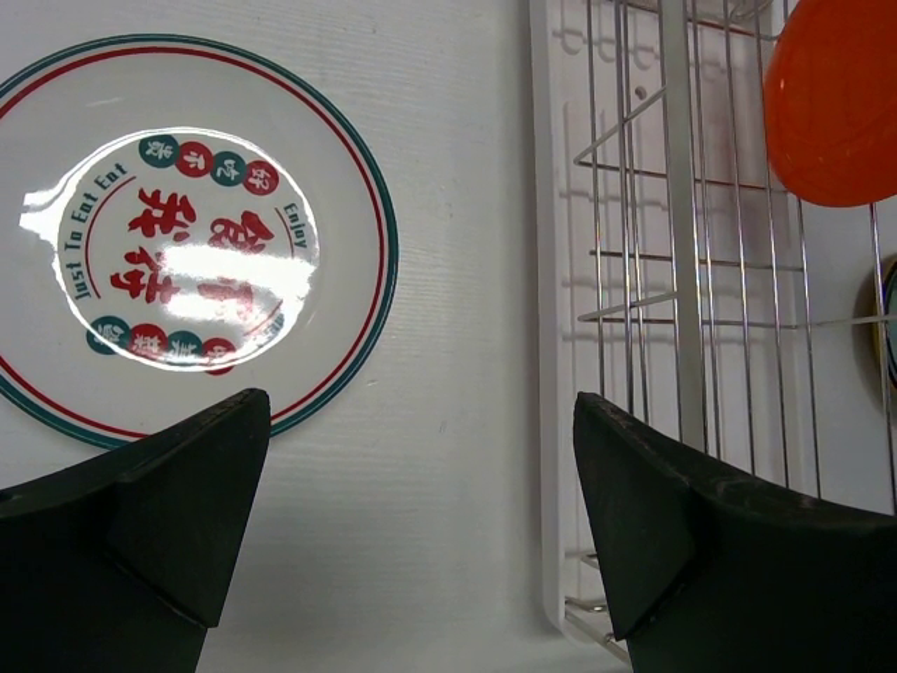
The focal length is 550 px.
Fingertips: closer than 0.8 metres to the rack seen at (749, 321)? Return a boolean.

true

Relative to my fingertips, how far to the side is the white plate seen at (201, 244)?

My estimate is 0.114 metres left.

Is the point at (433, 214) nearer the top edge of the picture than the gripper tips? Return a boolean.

True.

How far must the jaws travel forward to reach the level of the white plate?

0.128 metres or so.

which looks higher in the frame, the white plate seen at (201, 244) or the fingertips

In the frame, the white plate seen at (201, 244) appears higher than the fingertips.

